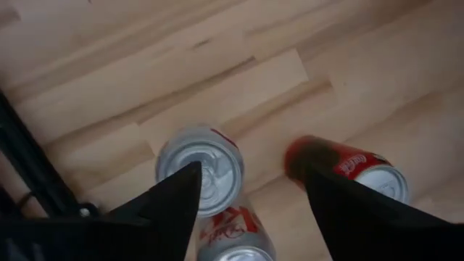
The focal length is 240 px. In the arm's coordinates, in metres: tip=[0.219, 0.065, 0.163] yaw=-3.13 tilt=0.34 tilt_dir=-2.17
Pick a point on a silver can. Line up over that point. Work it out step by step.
Silver can: at (222, 171)
Spot straight below the gripper: (233, 154)
Gap right in the picture ≈ -0.008 m
Gap up in the picture ≈ -0.011 m
Picture right, in the arm's axes = (cos(yaw), sin(yaw)) = (cos(-3.13), sin(-3.13)) = (-1.000, -0.012)
Picture up, in the arm's axes = (-sin(yaw), cos(yaw)) = (0.012, -1.000)
Move = gap right × picture right + gap up × picture up = -0.008 × (-1.000, -0.012) + (-0.011) × (0.012, -1.000) = (0.008, 0.011) m
Target = tip + move = (0.219, 0.065) + (0.008, 0.011) = (0.227, 0.076) m
Distance to move = √(0.008² + 0.011²) = 0.014 m
Lined up to begin with (within 0.02 m)? 0.014 < 0.02, so yes
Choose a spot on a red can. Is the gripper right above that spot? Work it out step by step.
Red can: at (348, 167)
Spot straight below the gripper: (233, 154)
Gap right in the picture ≈ 0.096 m
Gap up in the picture ≈ -0.016 m
Picture right, in the arm's axes = (cos(yaw), sin(yaw)) = (cos(-3.13), sin(-3.13)) = (-1.000, -0.012)
Picture up, in the arm's axes = (-sin(yaw), cos(yaw)) = (0.012, -1.000)
Move = gap right × picture right + gap up × picture up = 0.096 × (-1.000, -0.012) + (-0.016) × (0.012, -1.000) = (-0.096, 0.015) m
Target = tip + move = (0.219, 0.065) + (-0.096, 0.015) = (0.123, 0.080) m
Distance to move = √((-0.096)² + 0.015²) = 0.097 m
Lined up (within 0.02 m)? 0.097 ≥ 0.02, so no
